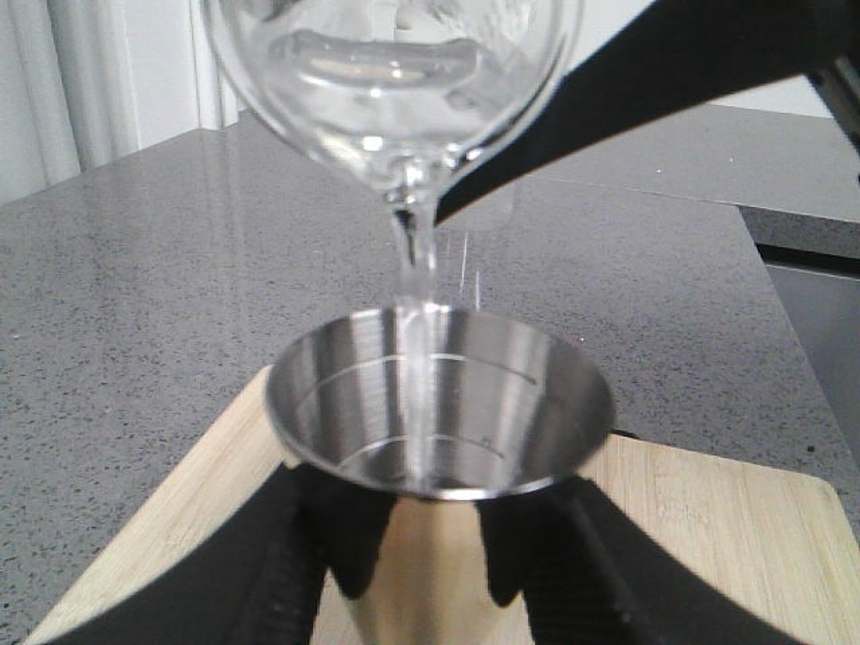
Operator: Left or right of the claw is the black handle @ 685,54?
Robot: right
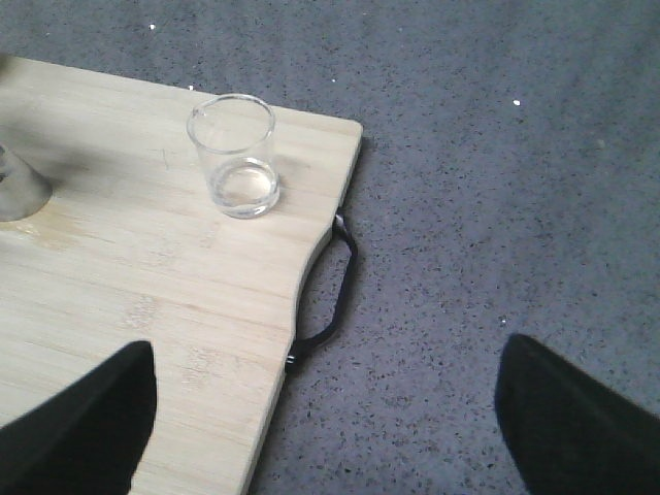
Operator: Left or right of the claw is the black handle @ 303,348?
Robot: left
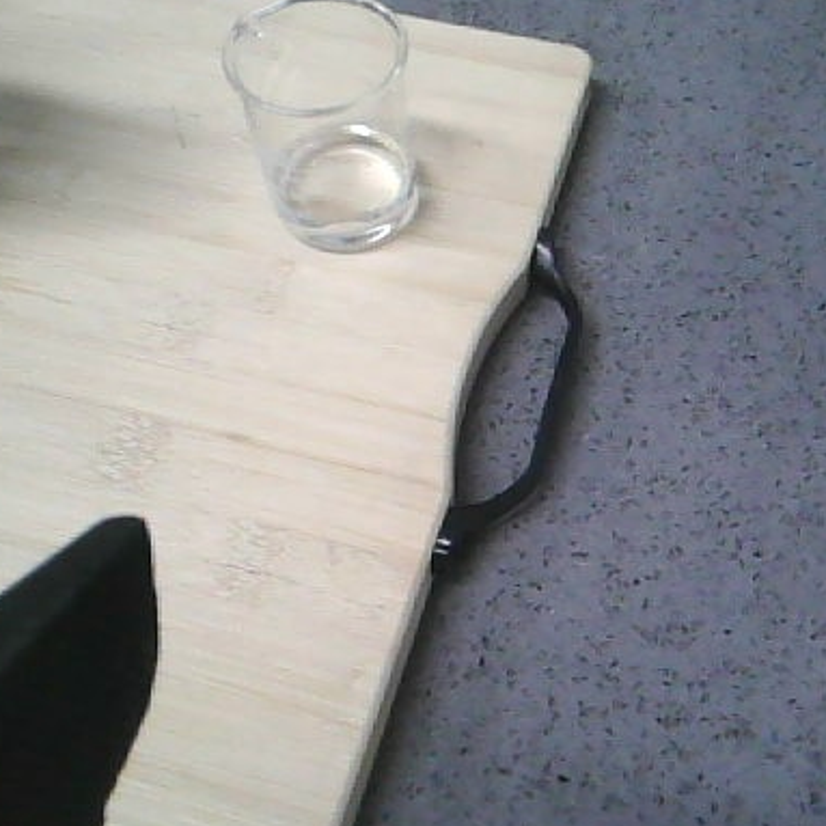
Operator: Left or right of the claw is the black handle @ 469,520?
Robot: left
